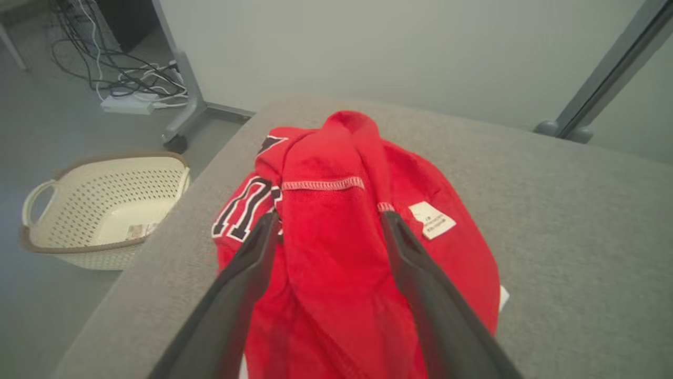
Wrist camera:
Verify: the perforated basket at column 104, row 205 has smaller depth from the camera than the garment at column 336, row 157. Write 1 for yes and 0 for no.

0

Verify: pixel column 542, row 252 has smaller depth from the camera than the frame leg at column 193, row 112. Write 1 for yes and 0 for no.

1

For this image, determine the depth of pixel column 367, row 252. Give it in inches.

~6.5 in

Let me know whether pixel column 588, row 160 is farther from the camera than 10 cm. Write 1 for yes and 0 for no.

1

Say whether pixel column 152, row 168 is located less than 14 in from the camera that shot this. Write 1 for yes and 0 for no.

0

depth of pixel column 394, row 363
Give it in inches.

~4.7 in

